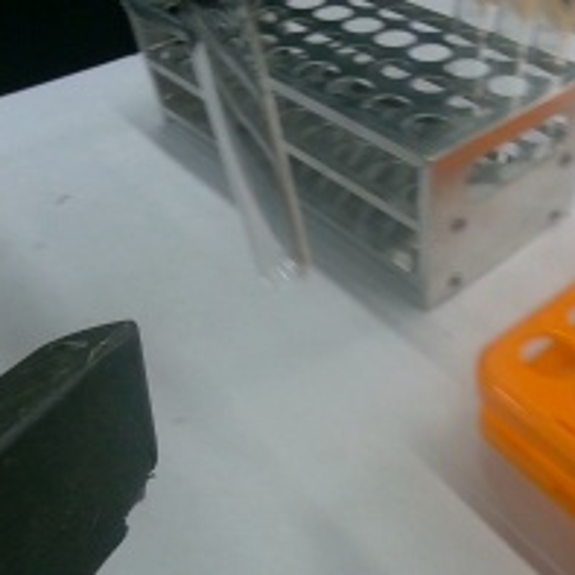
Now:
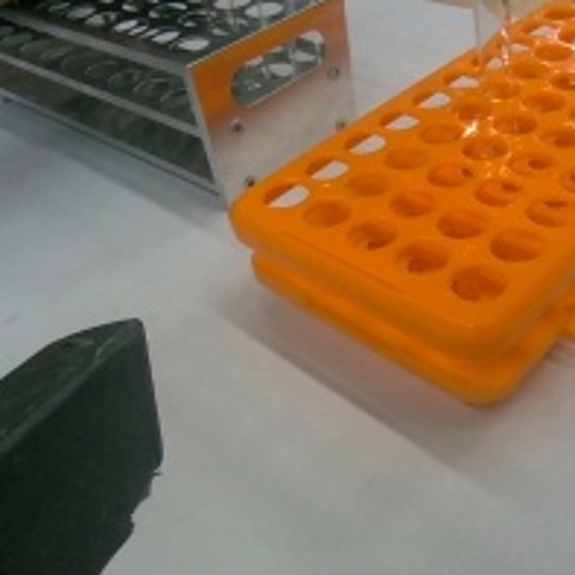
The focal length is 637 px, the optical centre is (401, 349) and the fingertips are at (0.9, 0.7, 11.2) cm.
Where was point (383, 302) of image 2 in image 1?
out of view
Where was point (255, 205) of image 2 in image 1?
[507, 360]
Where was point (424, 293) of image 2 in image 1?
out of view
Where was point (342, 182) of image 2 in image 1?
out of view
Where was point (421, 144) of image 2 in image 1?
out of view
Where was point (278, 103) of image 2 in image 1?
[503, 196]
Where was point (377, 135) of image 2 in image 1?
out of view
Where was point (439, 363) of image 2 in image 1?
out of view
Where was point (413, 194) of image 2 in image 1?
out of view
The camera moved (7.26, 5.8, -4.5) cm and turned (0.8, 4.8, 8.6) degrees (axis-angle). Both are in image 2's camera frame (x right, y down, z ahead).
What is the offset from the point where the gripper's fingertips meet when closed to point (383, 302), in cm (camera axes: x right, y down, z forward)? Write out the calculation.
Match in image 1: out of view, so can't triangulate
Estimated depth ≈ 20.4 cm
Right of the camera = (x - centre x) · depth / focal length = (383 - 401) · 20.4 / 637 = -0.6 cm
Down from the camera = (y - centre y) · depth / focal length = (302 - 349) · 20.4 / 637 = -1.5 cm
Offset = (right, down, depth) - fingertips = (-0.6, -1.5, 20.4) - (0.9, 0.7, 11.2) = (-1.5, -2.2, 9.2) cm
Between the fingers? no
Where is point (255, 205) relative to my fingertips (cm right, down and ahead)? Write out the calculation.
Match in image 1: (507, 360)
Lens distortion: small
With the camera's turn undone = (507, 360) rotated by (-0.8, -4.8, -8.6) degrees = (454, 357)
Parallax in x = 454 - 255 = 199 px
Pixels from centre = 454 - 401 = 53 px
Depth = (focal length · move right - pixels from centre · move ahead) / parallax = (637 · 7.26 - 53 · (-4.5)) / 199 = (4624.62 - (-238.5)) / 199 = 4863.12 / 199 = 24.4 cm
Right of the camera = (x - centre x) · depth / focal length = (255 - 401) · 24.4 / 637 = -5.6 cm
Down from the camera = (y - centre y) · depth / focal length = (205 - 349) · 24.4 / 637 = -5.5 cm
Offset = (right, down, depth) - fingertips = (-5.6, -5.5, 24.4) - (0.9, 0.7, 11.2) = (-6.5, -6.2, 13.2) cm
Between the fingers? no
